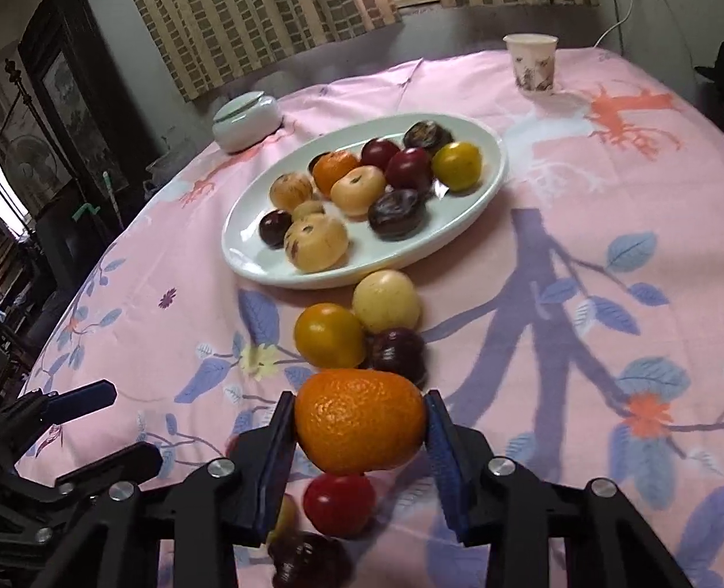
lens-to-pixel [258, 52] distance (metres): 1.045
less depth (pixel [341, 250] vs pixel [486, 19]): pixel [341, 250]
pixel [292, 49] camera depth (metres): 0.956
pixel [333, 160] depth (from camera) (metres): 0.301
